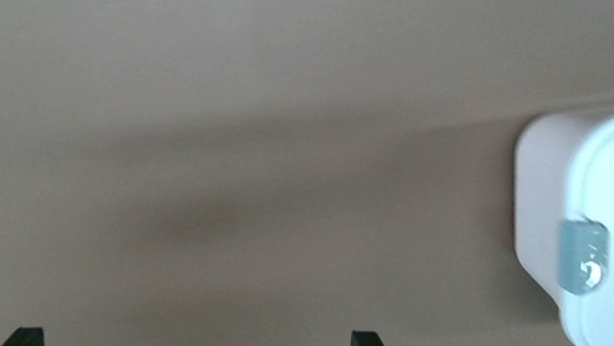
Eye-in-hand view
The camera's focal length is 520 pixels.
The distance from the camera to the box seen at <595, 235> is 42.6 centimetres.
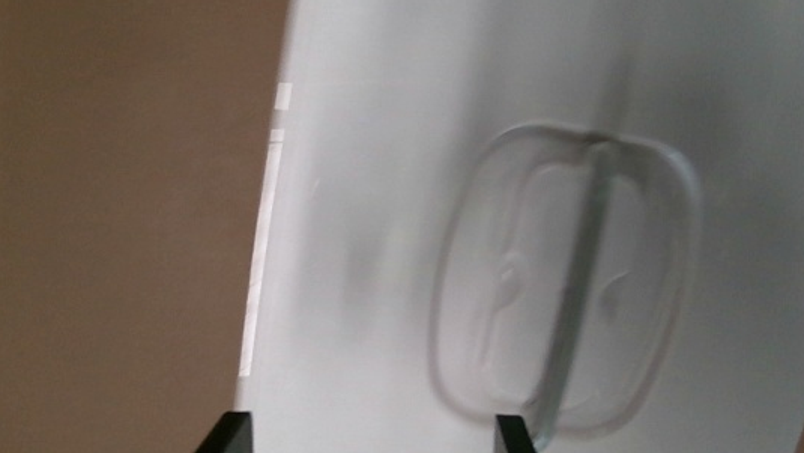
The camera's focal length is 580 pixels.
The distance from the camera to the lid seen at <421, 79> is 20.8 centimetres.
